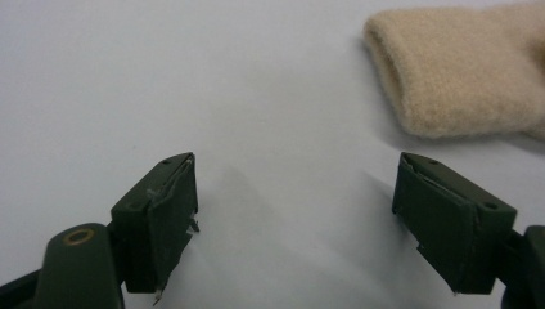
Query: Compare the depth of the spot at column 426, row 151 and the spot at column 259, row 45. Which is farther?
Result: the spot at column 259, row 45
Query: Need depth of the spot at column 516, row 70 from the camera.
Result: 4.4 inches
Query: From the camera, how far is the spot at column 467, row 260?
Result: 2.4 inches
